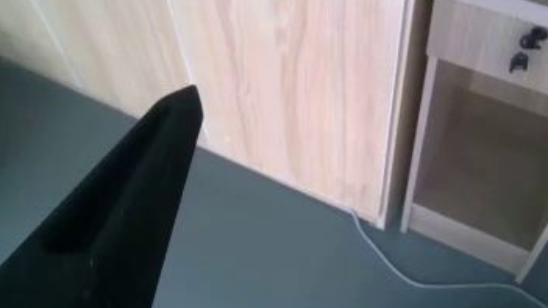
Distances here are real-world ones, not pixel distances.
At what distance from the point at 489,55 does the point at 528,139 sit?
546 millimetres

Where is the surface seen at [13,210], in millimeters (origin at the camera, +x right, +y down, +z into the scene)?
(-593, 126, 1302)

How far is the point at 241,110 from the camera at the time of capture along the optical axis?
1087 millimetres

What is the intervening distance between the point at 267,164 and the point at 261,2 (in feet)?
1.455

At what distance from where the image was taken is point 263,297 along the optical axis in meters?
1.125

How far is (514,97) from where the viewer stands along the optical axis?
1183 millimetres

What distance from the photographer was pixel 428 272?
43.82 inches

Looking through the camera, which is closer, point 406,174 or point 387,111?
point 387,111

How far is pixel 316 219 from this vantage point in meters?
1.212

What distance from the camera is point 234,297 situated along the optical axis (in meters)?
1.132

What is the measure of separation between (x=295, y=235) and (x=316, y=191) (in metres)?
0.115

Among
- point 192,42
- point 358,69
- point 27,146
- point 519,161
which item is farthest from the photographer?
point 27,146

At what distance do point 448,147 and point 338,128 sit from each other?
0.333 m

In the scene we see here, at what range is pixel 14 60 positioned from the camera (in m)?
1.490

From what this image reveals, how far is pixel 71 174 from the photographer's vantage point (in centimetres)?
133.1

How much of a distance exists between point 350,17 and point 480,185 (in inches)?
21.28

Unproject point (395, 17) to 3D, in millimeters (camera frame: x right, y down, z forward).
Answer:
(174, -194, 715)

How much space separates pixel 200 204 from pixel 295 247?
0.253 m

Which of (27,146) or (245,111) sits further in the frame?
(27,146)

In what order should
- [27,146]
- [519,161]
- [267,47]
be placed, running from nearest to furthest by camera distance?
[267,47]
[519,161]
[27,146]

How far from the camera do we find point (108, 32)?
113.8 cm

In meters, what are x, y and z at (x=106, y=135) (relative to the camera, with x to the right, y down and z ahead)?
(-0.417, -0.050, 1.387)
